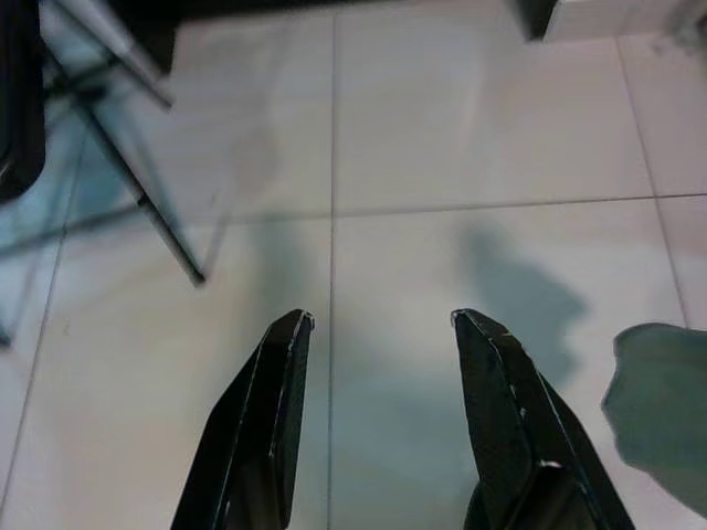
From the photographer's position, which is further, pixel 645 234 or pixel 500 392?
pixel 645 234

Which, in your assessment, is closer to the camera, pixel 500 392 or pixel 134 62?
pixel 500 392

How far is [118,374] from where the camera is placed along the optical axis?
0.782 m

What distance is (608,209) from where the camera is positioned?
0.773 metres

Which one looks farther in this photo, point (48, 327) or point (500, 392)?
point (48, 327)

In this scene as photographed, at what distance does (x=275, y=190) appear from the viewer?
0.855 meters

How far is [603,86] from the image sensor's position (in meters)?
0.833

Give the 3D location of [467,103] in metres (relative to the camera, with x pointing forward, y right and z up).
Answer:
(0.867, 0.215, 0.311)

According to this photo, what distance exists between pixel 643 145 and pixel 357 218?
523 millimetres

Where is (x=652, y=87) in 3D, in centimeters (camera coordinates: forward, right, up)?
(82.0, 54.2, 32.4)

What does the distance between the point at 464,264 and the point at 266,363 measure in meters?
0.732

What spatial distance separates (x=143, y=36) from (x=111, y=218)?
365mm

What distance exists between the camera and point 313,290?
79.6 cm

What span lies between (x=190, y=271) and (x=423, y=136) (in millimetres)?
497

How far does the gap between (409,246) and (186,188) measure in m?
0.445

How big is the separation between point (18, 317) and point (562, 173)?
102.7 centimetres

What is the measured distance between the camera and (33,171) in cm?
49.4

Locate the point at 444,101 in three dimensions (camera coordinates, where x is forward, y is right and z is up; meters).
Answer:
(0.875, 0.172, 0.318)

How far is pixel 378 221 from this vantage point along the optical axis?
823mm

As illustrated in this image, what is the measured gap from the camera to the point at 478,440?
0.090m

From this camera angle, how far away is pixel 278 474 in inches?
2.79
